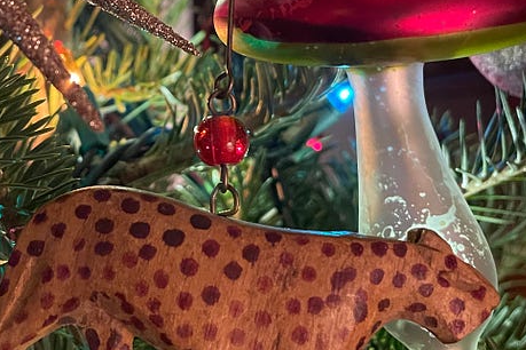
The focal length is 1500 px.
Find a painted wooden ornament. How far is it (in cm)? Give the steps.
Location: (222, 302)
Edges: (2, 284), (475, 325)
Span in pixels = √((475 - 2)² + (325 - 284)²) = 475 px
True span ≈ 7.6 cm
Depth = focal length · true span / span in pixels = 1500 · 7.6 / 475 = 24.0 cm
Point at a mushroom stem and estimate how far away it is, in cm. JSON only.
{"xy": [413, 190], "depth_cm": 26.1}
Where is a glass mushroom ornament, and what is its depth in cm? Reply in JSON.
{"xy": [384, 58], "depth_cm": 24.7}
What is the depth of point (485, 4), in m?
0.243
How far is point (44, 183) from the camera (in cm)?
27.3
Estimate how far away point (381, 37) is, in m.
0.242
